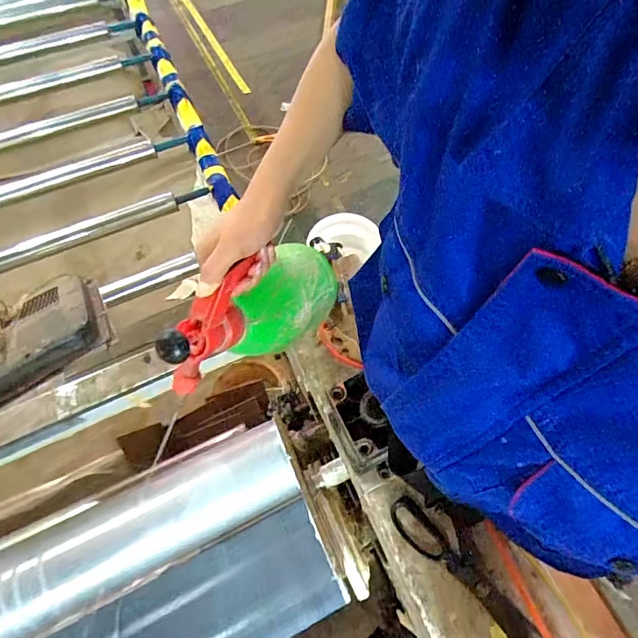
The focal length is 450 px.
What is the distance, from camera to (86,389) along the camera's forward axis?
755 millimetres

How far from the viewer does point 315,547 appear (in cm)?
79.4

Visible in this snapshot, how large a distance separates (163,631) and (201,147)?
130.1cm

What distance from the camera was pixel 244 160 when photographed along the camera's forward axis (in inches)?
99.32

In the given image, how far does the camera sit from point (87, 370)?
832 mm

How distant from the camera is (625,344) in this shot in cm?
19.7

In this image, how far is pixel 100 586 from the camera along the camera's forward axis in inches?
31.70

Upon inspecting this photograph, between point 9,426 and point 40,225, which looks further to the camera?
point 40,225

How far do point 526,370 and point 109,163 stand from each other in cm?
155.3

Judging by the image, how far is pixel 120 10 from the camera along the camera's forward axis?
6.181 feet

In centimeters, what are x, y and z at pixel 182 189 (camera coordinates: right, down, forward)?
(-73.0, -70.7, 243.0)

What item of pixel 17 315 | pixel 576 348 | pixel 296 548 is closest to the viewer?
pixel 576 348

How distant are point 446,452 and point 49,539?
817 mm

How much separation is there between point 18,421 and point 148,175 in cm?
188.9

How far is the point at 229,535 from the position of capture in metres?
0.84

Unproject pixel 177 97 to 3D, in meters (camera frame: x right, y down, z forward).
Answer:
(-0.511, -0.807, 1.610)

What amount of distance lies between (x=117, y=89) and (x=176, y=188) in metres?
0.61

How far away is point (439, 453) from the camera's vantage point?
0.33m

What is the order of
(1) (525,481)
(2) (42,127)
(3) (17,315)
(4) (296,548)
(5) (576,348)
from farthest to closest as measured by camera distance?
(2) (42,127) → (3) (17,315) → (4) (296,548) → (1) (525,481) → (5) (576,348)

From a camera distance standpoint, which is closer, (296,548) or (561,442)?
(561,442)

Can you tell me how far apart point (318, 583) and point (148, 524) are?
1.030 ft

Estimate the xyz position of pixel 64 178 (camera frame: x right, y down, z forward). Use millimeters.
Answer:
(-794, -444, 1432)

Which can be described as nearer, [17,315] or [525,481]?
[525,481]
